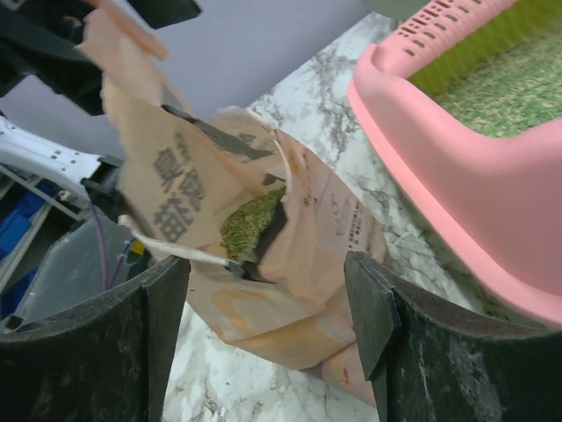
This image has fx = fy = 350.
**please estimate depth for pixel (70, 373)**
Approx. 0.061 m.

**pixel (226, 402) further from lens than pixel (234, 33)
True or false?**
False.

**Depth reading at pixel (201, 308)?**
Approx. 0.213 m.

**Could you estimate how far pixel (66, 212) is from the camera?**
Approx. 2.489 m.

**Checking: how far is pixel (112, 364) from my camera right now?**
Approx. 0.076 m.

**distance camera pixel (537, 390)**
Approx. 0.045 m.

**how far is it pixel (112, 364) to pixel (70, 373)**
Approx. 0.016 m.

